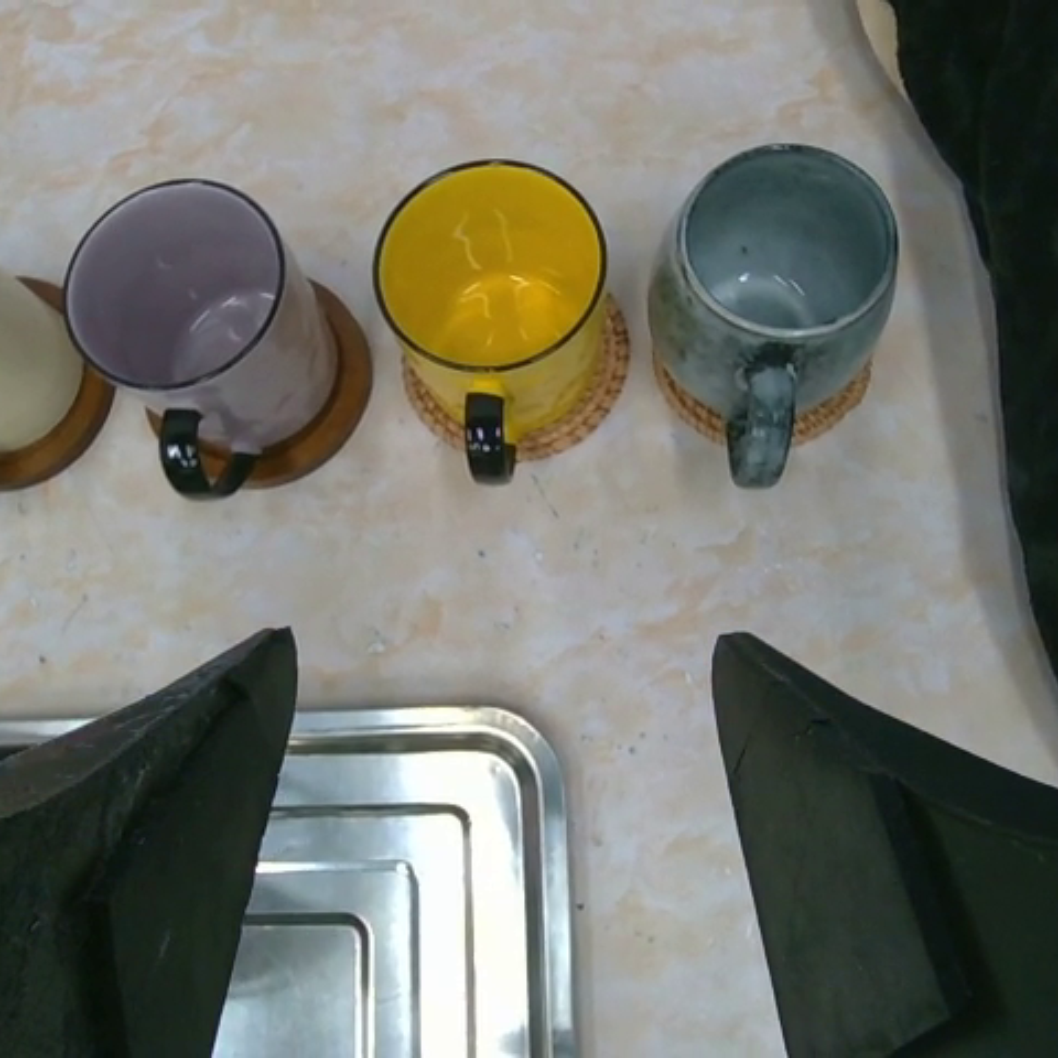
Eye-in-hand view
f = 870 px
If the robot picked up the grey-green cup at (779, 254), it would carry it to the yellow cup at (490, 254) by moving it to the left in the frame.
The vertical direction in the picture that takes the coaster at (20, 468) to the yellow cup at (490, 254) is up.
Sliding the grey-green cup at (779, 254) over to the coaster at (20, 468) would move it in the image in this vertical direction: down.
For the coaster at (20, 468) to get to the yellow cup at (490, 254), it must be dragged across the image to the right.
